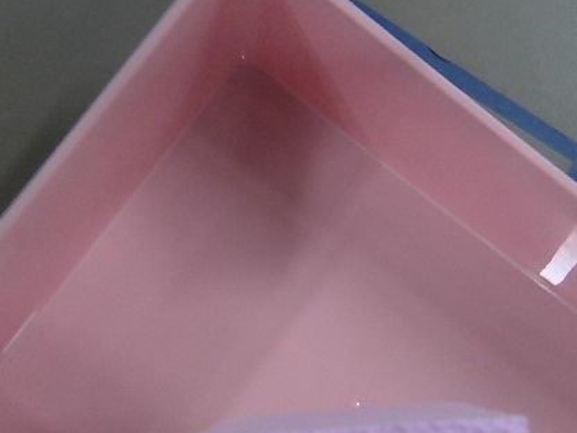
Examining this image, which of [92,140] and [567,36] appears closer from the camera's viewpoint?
[92,140]

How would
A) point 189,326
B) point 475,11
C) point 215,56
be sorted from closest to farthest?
point 215,56, point 189,326, point 475,11

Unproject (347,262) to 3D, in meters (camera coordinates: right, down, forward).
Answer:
(0.030, 0.024, 0.324)

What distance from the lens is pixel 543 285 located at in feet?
1.085

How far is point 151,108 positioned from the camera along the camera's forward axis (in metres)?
0.263

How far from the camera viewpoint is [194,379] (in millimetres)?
313

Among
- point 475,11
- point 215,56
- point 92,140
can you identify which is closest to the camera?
point 92,140

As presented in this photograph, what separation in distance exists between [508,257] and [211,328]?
0.513ft

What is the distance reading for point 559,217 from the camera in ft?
0.833

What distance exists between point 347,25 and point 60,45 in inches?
6.24

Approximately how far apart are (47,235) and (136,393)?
9.9cm

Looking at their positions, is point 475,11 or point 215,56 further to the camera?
point 475,11

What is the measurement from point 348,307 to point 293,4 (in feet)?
0.484

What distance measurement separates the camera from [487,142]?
0.786 ft

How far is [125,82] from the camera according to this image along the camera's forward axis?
22.3 cm

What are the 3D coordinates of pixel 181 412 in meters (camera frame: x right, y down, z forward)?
(-0.053, 0.096, 0.312)

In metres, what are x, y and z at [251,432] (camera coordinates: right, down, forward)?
(-0.006, 0.038, 0.110)

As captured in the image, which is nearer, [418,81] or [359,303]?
[418,81]

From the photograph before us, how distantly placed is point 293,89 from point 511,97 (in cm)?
11.5

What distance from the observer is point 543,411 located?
0.326 metres

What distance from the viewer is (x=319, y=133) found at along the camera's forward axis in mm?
327

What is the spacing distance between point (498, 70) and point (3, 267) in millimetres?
255

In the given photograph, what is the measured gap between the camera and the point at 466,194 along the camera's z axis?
0.298 meters
